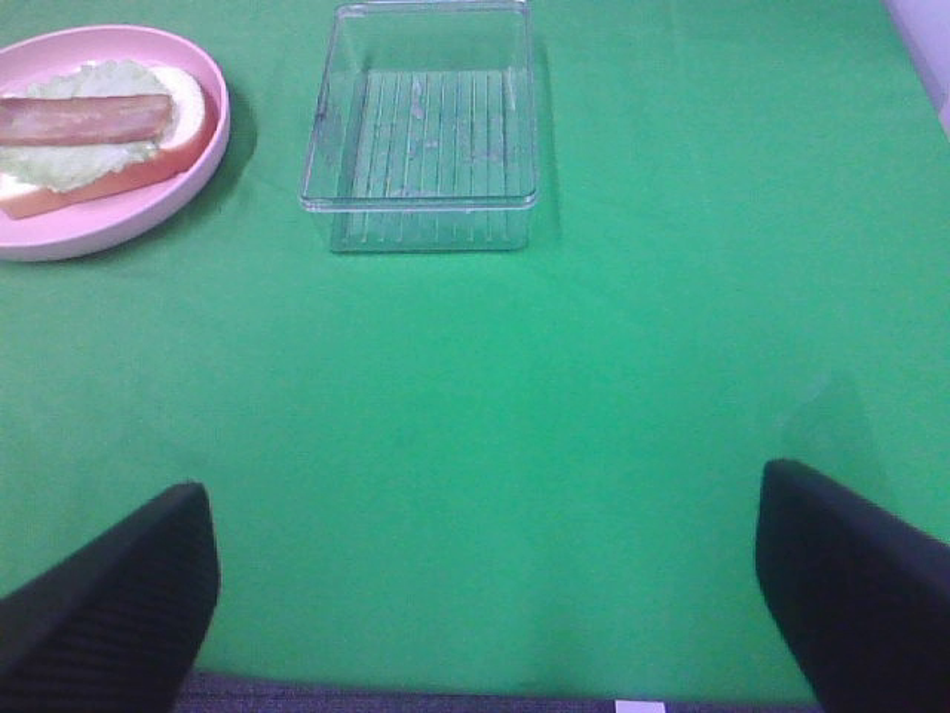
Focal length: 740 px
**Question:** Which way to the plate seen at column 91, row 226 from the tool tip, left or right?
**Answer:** Left.

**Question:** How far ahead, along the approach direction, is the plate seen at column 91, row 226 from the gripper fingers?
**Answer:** 35.3 cm.

